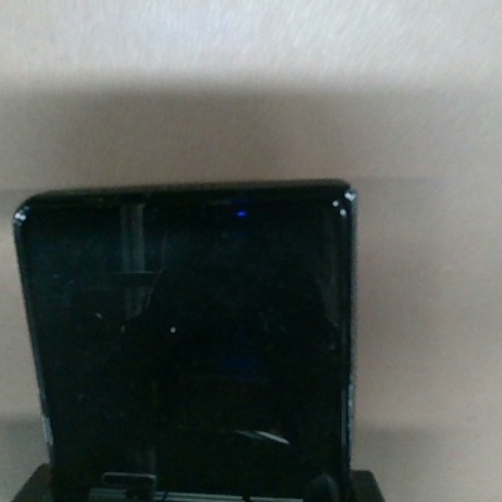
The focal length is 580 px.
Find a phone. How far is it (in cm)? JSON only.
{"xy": [190, 308], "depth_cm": 12.0}
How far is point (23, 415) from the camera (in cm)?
15.7
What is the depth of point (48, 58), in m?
0.128
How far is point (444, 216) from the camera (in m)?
0.137
